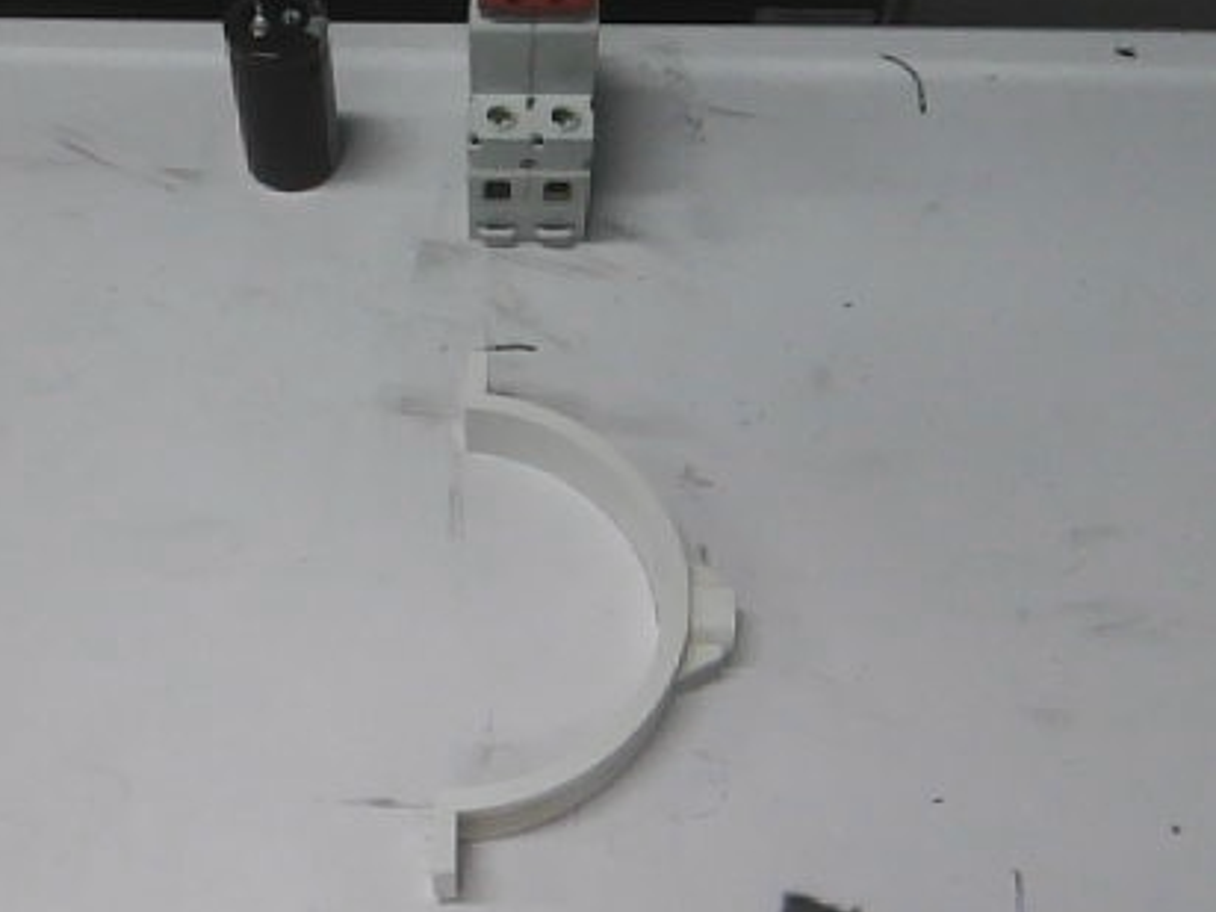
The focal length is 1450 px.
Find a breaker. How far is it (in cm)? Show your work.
Location: (512, 199)
Endpoints: (471, 109), (592, 111)
Apparent size = √((592 − 471)² + (111 − 109)²) = 121 px
Actual size ≈ 3.4 cm
Distance = focal length × actual size ÷ apparent size = 1450 × 3.4 ÷ 121 = 40.7 cm
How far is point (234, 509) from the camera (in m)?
0.402
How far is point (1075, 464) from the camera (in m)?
0.402
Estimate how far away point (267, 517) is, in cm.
40.0
